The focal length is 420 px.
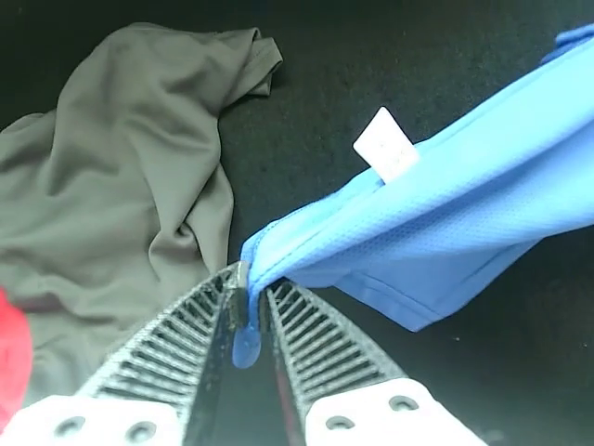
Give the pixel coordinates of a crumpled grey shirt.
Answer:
(121, 177)

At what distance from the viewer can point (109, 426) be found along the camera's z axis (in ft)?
0.233

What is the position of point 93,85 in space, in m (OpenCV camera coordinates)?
(-0.165, -0.107, 0.341)

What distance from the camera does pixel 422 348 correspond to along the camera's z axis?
32.1 centimetres

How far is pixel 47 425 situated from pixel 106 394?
0.042ft

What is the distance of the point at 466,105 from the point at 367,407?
31.0cm

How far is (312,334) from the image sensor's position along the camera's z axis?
101 millimetres

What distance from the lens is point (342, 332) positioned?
0.331ft

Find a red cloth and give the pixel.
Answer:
(10, 359)

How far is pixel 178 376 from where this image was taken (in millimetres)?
88

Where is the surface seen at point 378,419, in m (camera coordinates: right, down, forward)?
(0.015, 0.036, 0.075)

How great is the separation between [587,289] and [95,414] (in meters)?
0.332

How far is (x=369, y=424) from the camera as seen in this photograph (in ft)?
0.245

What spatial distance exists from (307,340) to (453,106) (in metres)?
0.292

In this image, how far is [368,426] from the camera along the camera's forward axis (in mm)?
74

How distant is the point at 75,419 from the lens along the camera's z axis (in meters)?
0.073

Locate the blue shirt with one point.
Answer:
[445,209]
